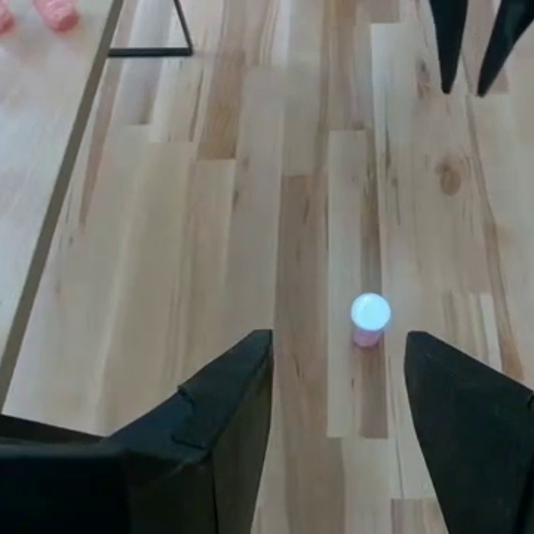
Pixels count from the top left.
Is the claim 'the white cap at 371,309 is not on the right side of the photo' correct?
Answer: no
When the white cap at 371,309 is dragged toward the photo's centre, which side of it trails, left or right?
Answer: right
